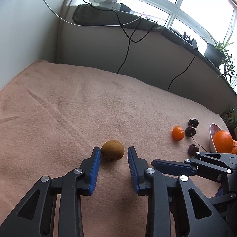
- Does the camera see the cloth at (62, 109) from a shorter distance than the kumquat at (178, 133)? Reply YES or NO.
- YES
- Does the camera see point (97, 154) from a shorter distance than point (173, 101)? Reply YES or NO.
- YES
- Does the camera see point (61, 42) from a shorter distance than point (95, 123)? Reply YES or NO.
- NO
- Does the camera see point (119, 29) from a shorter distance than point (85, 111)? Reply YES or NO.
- NO
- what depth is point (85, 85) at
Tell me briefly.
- The distance between the lens and point (85, 85) is 8.4 inches.
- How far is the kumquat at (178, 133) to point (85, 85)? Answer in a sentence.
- In the real scene, the kumquat at (178, 133) and point (85, 85) are separated by 7.9 inches, point to point.
